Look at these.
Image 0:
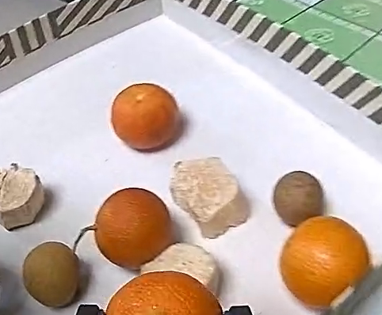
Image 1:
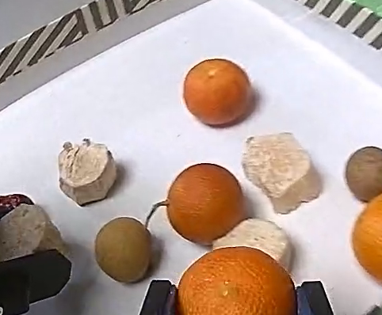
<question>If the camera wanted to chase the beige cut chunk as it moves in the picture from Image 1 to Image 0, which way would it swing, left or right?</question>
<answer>left</answer>
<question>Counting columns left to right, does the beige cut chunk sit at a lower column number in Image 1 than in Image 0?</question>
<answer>no</answer>
